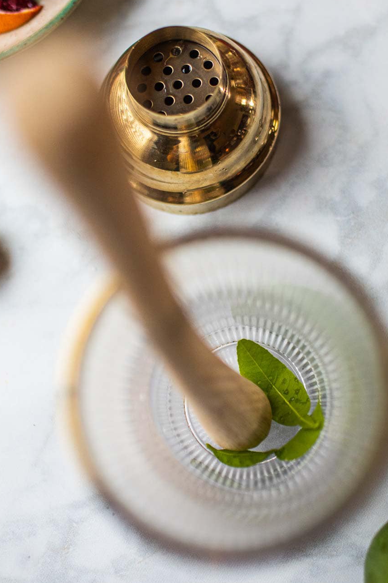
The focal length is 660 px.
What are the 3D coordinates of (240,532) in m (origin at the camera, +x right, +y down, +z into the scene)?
(0.03, 0.16, 0.44)

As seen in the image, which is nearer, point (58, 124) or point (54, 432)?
point (58, 124)

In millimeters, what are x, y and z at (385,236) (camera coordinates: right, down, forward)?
(142, -41, 489)

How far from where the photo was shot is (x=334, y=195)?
495 mm

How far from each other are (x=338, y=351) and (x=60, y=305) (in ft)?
0.69

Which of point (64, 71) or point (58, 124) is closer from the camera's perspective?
point (58, 124)

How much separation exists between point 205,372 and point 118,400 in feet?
0.27

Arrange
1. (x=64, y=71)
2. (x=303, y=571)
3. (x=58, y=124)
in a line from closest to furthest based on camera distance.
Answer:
(x=58, y=124)
(x=64, y=71)
(x=303, y=571)

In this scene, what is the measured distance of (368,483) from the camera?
0.46 m

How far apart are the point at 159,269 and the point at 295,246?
158 millimetres

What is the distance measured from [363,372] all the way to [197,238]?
153 millimetres

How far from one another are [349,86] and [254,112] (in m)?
0.10

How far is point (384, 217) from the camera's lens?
491 millimetres

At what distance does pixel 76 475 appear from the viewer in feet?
1.61

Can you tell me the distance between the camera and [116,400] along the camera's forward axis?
47 cm

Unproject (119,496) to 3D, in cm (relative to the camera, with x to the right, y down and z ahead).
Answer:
(-5, 14, 47)

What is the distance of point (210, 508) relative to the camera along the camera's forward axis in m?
0.43

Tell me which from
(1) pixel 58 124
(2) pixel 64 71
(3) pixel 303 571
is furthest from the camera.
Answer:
(3) pixel 303 571

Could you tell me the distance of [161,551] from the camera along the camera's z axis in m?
0.47

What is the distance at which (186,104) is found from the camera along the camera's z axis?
438mm

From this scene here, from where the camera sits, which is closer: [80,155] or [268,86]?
[80,155]

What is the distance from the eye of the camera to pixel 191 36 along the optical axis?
44 centimetres

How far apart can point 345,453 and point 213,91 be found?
260 millimetres
